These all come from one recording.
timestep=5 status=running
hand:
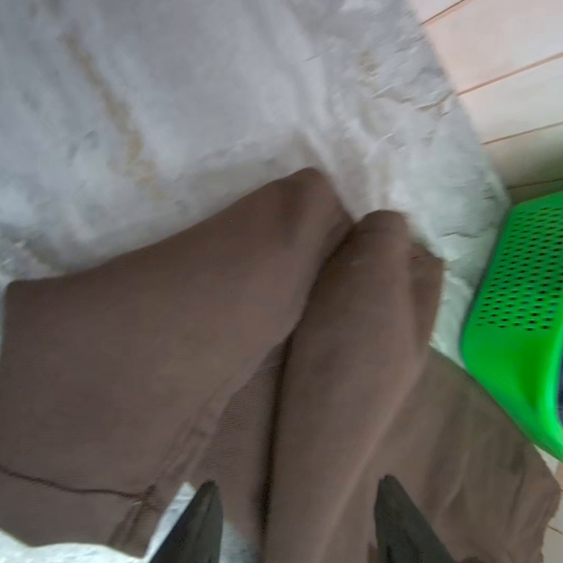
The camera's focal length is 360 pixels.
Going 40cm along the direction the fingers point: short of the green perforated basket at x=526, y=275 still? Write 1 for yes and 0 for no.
0
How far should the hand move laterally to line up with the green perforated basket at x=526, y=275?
Right: 22.2cm.
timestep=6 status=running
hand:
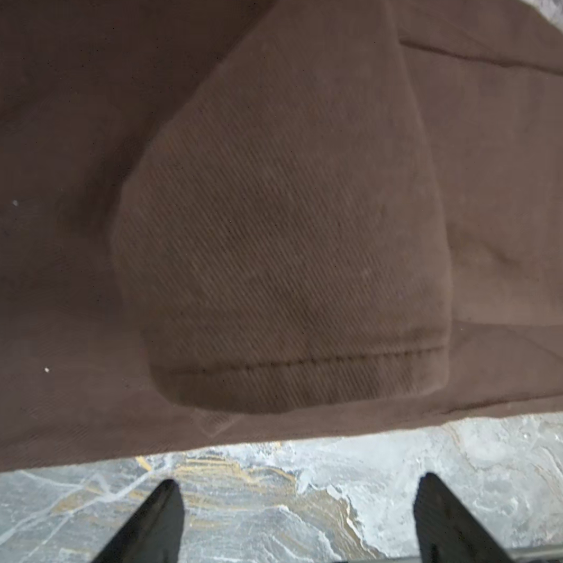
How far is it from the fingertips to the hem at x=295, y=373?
3.1cm.
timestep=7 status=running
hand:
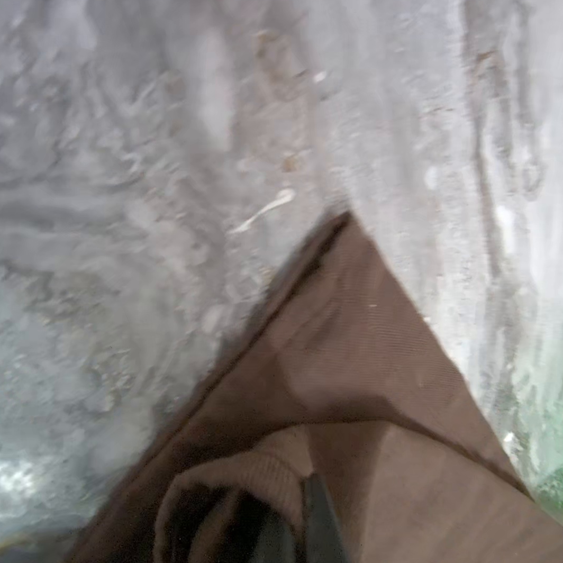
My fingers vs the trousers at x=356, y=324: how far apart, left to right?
Right: 2.8cm.
